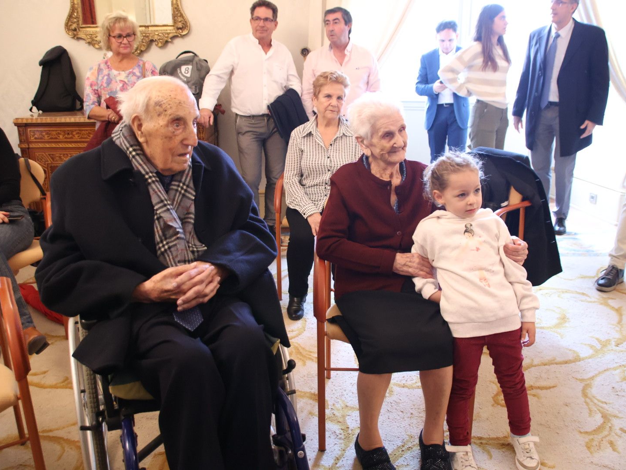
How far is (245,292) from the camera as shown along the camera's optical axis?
1572 mm

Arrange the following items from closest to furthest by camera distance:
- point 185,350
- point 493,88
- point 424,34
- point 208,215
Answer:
point 185,350 → point 208,215 → point 493,88 → point 424,34

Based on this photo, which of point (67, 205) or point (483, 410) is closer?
point (67, 205)

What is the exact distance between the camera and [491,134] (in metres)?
3.79

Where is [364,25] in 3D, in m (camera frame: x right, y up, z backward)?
(0.41, 1.64, -4.10)

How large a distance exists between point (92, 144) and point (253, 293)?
6.58 ft

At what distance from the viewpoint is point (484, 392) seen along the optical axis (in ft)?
6.67

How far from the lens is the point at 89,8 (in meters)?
3.91

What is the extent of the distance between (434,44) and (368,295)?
139 inches

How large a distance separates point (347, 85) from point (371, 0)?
5.64ft

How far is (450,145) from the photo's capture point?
13.0ft

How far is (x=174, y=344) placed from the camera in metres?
1.32

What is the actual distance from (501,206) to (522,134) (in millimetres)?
2922

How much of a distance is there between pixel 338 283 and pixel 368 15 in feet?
9.86

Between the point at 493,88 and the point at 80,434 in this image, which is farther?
the point at 493,88

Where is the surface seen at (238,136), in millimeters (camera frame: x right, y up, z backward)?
(-530, 702, -3749)

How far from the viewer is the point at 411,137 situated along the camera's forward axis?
15.3 ft

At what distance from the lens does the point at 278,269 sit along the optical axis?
2.87 metres

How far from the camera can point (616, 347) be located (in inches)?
91.9

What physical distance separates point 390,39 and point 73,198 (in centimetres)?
325

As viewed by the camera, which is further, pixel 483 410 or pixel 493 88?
pixel 493 88

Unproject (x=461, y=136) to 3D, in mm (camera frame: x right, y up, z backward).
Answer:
(1121, 746, -3936)

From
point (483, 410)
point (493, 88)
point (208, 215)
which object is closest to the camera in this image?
point (208, 215)
